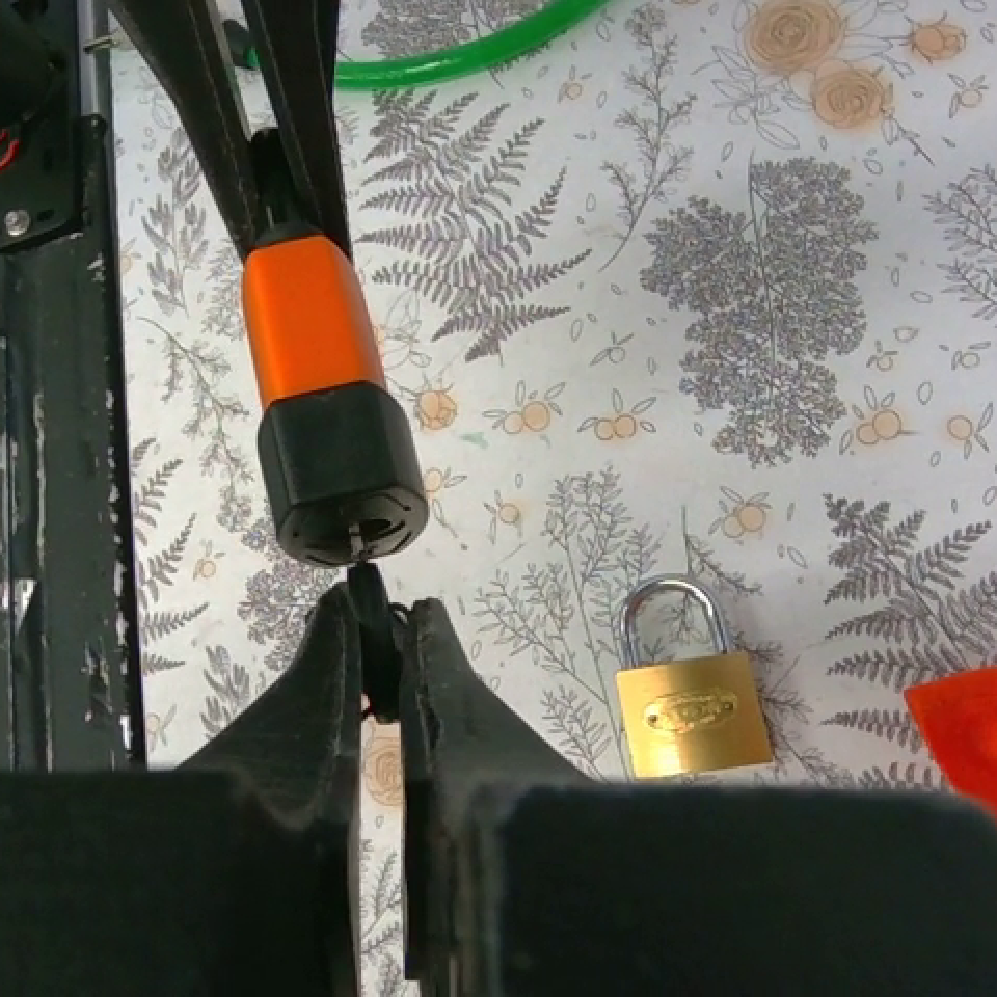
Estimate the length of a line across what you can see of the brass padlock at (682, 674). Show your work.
True span ≈ 4.7 cm
Edges: (618, 688), (750, 660)
Span in the image = √((750 - 618)² + (688 - 660)²) = 135 px
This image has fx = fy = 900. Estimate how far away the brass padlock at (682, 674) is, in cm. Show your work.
Distance from the camera = focal length × true span / span in the image = 900 × 4.7 / 135 = 31.3 cm
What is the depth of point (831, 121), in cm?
36.7
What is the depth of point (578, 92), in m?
0.41
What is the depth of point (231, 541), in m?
0.41
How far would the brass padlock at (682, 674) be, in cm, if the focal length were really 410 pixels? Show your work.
Distance from the camera = focal length × true span / span in the image = 410 × 4.7 / 135 = 14.3 cm
